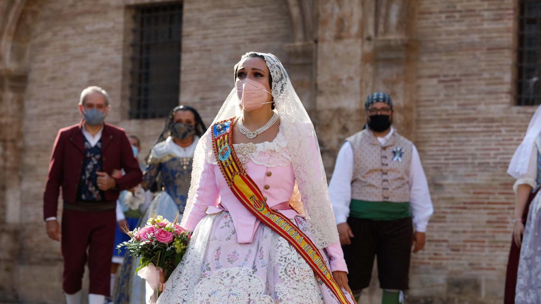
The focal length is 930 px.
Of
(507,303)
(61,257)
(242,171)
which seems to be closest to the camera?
(242,171)

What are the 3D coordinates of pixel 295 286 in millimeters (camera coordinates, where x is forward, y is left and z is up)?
(4844, -129, -706)

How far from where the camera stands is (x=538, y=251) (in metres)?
7.10

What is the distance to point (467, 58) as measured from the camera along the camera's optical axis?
35.0 ft

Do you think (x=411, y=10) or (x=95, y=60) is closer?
(x=411, y=10)

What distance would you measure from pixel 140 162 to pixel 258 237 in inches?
284

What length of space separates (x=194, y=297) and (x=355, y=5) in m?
6.78

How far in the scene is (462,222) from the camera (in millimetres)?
10547

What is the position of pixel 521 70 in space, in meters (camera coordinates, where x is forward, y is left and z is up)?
(10.77, -2.92, 0.95)

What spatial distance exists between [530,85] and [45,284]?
23.3 feet

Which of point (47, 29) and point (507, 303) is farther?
point (47, 29)

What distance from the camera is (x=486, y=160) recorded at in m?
10.5

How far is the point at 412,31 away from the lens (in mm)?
10969

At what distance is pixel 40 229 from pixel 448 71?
21.0 ft

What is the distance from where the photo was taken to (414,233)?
782 centimetres

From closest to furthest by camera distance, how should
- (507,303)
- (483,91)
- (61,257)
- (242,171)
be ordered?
(242,171), (507,303), (483,91), (61,257)

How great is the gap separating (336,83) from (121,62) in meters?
3.54

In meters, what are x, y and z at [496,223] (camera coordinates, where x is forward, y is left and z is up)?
(10.40, -2.54, -0.80)

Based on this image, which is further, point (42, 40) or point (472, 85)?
point (42, 40)

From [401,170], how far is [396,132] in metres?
0.34

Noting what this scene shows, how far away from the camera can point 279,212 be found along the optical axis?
5.17 metres

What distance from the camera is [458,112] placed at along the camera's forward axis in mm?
10672

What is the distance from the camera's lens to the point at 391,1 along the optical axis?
35.7ft
